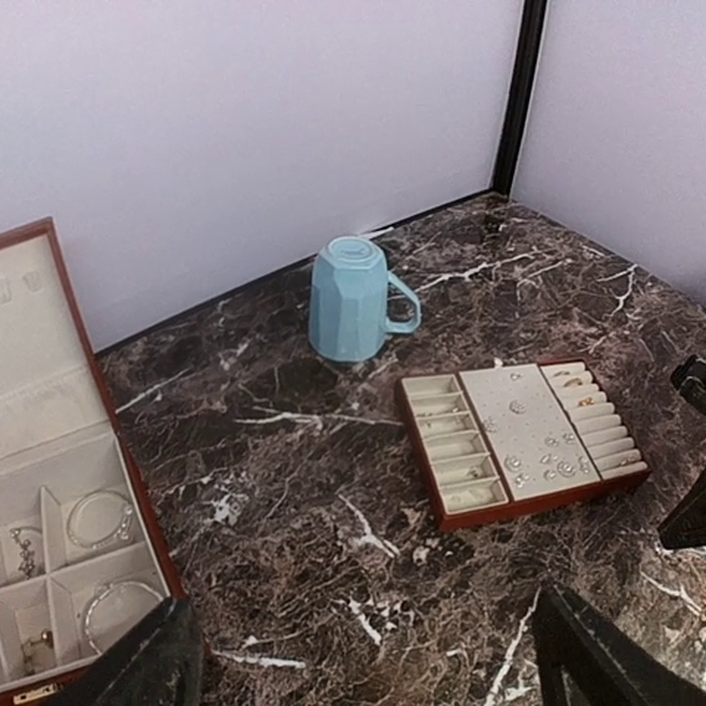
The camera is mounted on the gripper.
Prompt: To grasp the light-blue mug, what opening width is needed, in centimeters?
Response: 10.6 cm.

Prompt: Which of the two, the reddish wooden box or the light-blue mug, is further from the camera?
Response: The light-blue mug.

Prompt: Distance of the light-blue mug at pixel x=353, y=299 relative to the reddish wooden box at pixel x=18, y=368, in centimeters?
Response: 29.8 cm.

